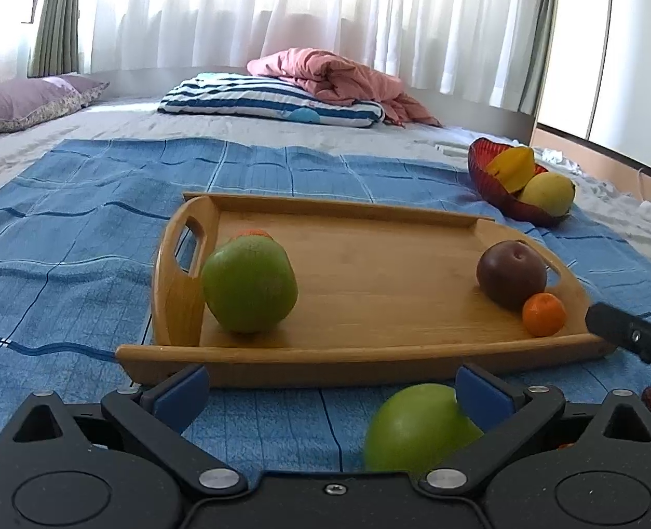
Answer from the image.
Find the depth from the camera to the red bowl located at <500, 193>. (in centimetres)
The depth is 57.5 centimetres.

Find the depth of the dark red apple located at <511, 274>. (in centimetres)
The depth is 29.8 centimetres.

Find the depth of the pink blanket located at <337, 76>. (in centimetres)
The depth is 111.8 centimetres.

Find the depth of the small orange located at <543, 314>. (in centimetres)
The depth is 26.6 centimetres.

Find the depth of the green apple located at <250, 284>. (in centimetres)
The depth is 21.5 centimetres.

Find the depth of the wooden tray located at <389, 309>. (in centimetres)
The depth is 29.0 centimetres.

